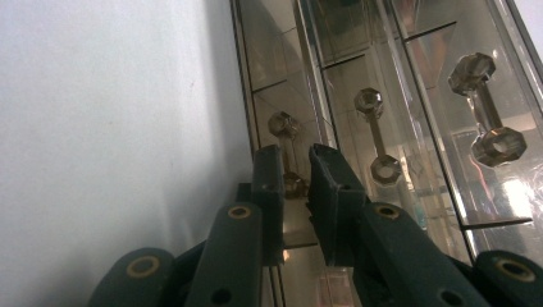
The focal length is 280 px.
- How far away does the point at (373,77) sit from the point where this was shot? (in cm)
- 10.8 centimetres
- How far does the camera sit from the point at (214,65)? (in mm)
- 113 millimetres
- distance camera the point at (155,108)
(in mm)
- 77 millimetres
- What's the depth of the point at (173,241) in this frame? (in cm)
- 7.2 centimetres
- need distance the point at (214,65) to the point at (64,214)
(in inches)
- 3.1 inches
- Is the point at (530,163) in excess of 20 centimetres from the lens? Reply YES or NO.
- NO
